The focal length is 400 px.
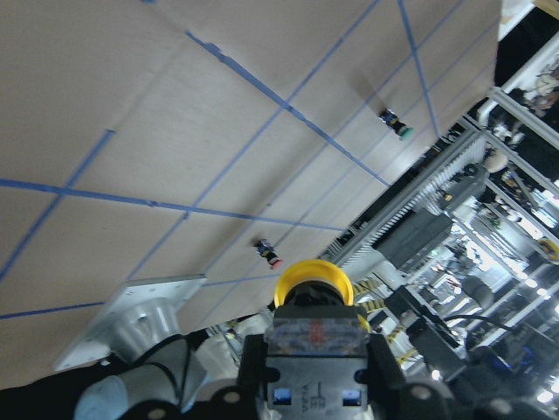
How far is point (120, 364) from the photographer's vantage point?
934 mm

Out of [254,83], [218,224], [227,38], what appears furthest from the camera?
[218,224]

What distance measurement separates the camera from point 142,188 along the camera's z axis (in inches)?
22.70

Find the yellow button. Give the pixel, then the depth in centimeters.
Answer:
(314,270), 20.4 centimeters

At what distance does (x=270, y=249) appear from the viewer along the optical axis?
1061 mm

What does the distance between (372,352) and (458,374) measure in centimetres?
34.2

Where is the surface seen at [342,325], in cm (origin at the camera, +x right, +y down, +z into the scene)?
(2.3, 4.3, 15.2)

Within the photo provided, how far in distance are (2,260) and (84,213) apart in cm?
10.9

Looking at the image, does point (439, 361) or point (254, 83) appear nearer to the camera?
point (439, 361)

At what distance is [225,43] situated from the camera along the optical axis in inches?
18.68

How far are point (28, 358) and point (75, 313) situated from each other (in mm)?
119

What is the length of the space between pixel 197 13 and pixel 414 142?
0.962m

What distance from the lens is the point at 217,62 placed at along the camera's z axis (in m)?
0.489

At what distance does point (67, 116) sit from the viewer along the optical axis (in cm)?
41.3

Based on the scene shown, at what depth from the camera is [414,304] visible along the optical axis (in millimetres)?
555

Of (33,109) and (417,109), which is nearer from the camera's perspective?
(33,109)

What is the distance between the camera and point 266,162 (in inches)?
29.57

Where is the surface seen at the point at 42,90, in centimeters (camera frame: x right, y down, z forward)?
(-22.2, -11.2, 37.4)
